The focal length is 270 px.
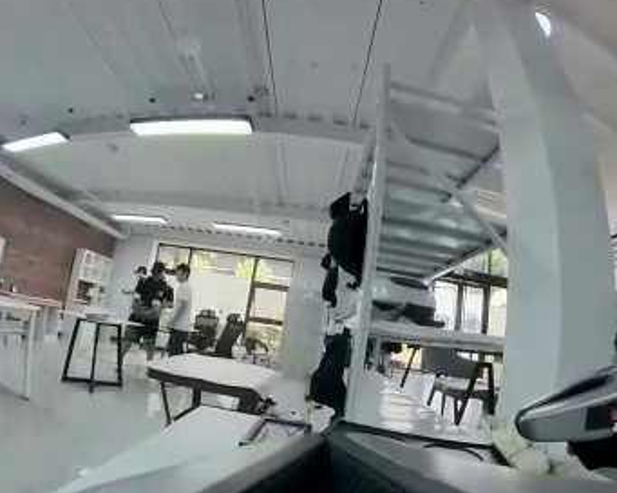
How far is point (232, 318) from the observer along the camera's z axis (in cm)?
398.8

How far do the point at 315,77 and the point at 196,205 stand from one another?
122.61 inches

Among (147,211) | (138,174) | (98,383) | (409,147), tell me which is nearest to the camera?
(409,147)

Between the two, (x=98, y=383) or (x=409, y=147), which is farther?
(x=98, y=383)

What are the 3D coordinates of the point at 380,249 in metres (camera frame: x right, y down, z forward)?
(0.388, 0.008, 1.445)

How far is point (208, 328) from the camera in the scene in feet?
14.029

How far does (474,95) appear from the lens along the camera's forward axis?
1953mm

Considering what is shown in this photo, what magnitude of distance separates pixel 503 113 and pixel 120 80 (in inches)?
122.55

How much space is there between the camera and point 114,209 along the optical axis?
4.683 metres

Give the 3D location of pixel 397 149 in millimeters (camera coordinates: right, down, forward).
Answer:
(431, -493, 1319)

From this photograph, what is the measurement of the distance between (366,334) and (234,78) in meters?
2.507

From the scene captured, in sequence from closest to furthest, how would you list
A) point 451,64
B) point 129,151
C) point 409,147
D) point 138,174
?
point 409,147 → point 451,64 → point 129,151 → point 138,174

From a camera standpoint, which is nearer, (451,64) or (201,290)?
(451,64)

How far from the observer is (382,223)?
3.770ft

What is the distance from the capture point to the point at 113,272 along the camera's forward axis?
4.625 metres

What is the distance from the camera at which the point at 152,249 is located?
4857 millimetres

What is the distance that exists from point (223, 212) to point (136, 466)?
4.643 m

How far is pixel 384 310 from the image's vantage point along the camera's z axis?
1082 millimetres

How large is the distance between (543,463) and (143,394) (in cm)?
335.1

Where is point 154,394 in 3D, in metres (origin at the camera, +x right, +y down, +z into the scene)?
(-1.764, 1.578, 2.555)

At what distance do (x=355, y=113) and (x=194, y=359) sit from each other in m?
2.504

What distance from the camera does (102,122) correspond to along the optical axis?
2.777 meters

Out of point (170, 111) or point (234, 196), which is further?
point (234, 196)
